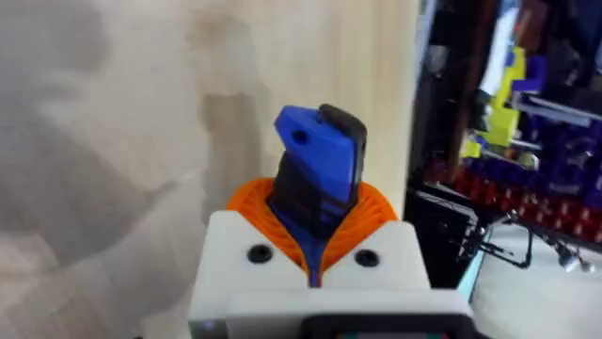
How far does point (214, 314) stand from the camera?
0.104 m

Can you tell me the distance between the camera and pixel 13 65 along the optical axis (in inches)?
4.86

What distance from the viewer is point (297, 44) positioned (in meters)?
0.245

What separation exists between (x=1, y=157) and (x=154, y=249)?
3.50 inches

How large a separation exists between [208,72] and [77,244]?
10.7cm

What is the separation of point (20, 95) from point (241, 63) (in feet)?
0.364

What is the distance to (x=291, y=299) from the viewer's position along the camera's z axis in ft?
0.328

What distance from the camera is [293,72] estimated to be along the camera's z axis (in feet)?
0.820

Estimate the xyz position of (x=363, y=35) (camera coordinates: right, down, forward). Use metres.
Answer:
(0.053, -0.118, 0.314)

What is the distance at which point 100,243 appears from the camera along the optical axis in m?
0.168

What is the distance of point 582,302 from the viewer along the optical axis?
2.018 metres

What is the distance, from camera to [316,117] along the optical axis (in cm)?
16.8

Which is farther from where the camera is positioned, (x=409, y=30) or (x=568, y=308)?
(x=568, y=308)

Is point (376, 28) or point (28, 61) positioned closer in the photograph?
point (28, 61)

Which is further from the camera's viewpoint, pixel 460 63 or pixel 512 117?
pixel 512 117

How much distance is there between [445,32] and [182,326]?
126.6 centimetres

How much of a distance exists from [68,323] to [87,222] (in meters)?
0.053

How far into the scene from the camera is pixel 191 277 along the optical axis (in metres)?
0.226

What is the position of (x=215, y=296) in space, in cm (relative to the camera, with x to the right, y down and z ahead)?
(-2.9, 4.2, 11.0)

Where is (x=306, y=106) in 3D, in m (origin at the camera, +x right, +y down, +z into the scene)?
(0.001, -0.046, 0.273)

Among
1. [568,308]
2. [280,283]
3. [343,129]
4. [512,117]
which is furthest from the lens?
[568,308]

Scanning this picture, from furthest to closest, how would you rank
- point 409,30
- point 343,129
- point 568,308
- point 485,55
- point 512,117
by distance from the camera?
point 568,308 > point 512,117 > point 485,55 > point 409,30 > point 343,129
